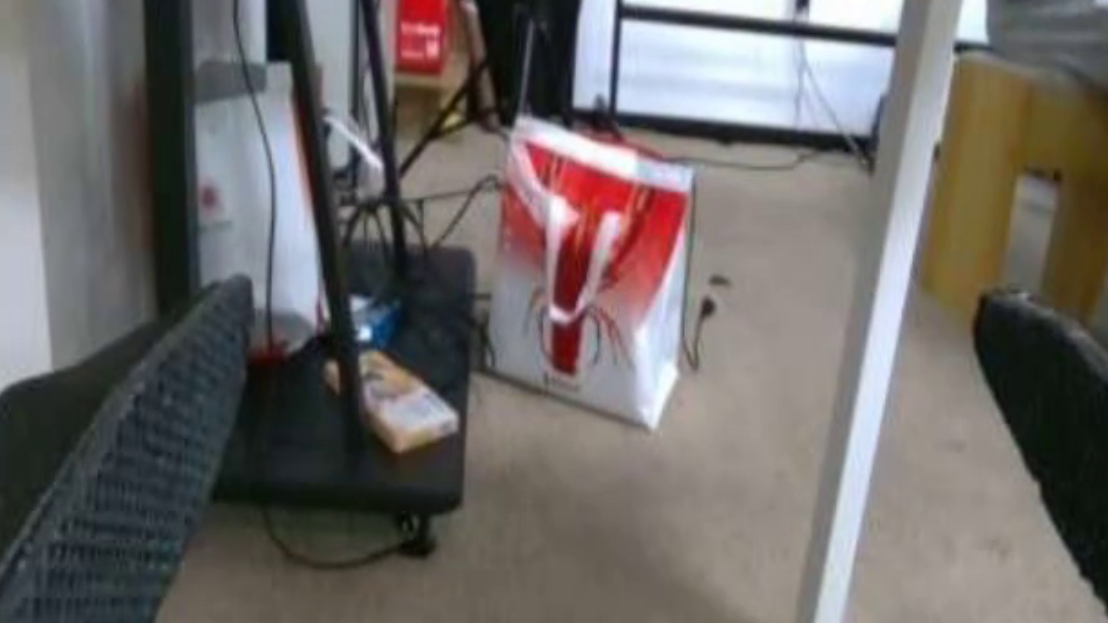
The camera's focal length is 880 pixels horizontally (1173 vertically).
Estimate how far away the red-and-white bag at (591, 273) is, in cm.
134.8
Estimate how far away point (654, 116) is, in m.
2.926
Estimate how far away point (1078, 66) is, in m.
1.698
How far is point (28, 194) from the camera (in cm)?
84.6
